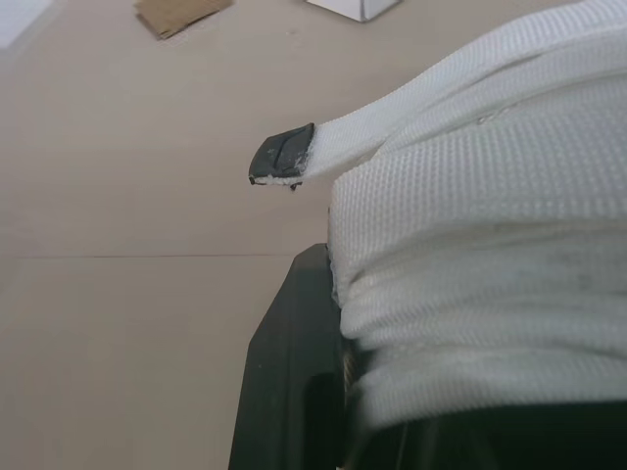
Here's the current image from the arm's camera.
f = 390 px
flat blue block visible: false
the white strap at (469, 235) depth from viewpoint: 0.06 metres
